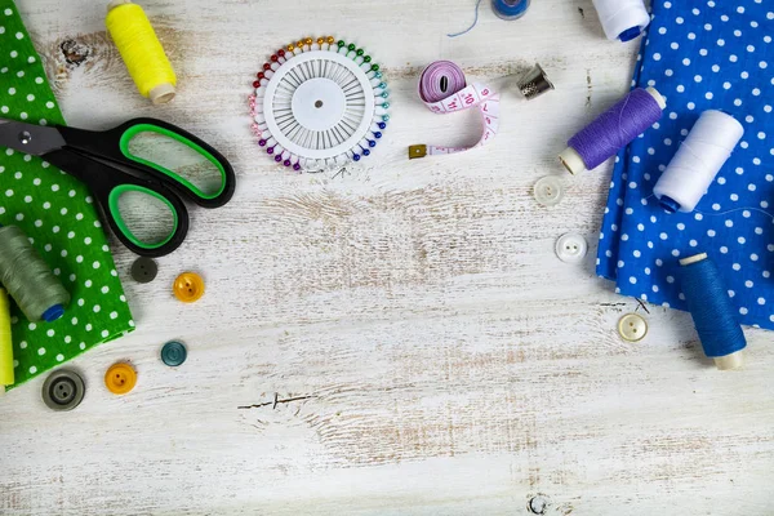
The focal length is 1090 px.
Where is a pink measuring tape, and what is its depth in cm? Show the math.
Pixel: (453, 99)
Endpoints: (435, 62), (477, 146)
Size in pixels = √((477 - 435)² + (146 - 62)²) = 94 px
Physical size ≈ 5.4 cm
Distance from the camera = focal length × physical size / size in pixels = 1090 × 5.4 / 94 = 62.6 cm
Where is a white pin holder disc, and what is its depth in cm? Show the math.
Pixel: (319, 106)
Endpoints: (253, 124), (386, 88)
Size in pixels = √((386 - 253)² + (124 - 88)²) = 138 px
Physical size ≈ 8.0 cm
Distance from the camera = focal length × physical size / size in pixels = 1090 × 8.0 / 138 = 63.2 cm
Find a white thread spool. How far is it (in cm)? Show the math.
Pixel: (698, 161)
Endpoints: (666, 209), (729, 115)
Size in pixels = √((729 - 666)² + (209 - 115)²) = 113 px
Physical size ≈ 6.4 cm
Distance from the camera = focal length × physical size / size in pixels = 1090 × 6.4 / 113 = 61.7 cm
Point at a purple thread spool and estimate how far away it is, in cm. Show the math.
Pixel: (613, 130)
Endpoints: (565, 167), (659, 94)
Size in pixels = √((659 - 565)² + (167 - 94)²) = 119 px
Physical size ≈ 6.7 cm
Distance from the camera = focal length × physical size / size in pixels = 1090 × 6.7 / 119 = 61.4 cm
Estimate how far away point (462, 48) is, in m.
0.647
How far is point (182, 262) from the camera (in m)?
0.636
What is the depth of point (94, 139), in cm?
61.5
